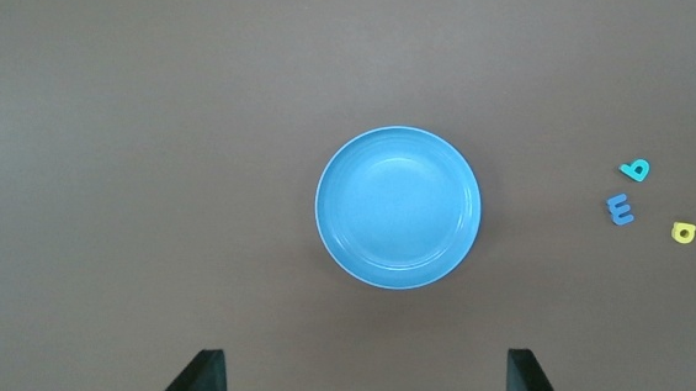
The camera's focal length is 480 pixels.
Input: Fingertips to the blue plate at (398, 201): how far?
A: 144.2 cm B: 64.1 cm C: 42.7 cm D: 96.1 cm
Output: C
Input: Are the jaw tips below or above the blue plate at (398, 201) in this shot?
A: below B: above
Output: A
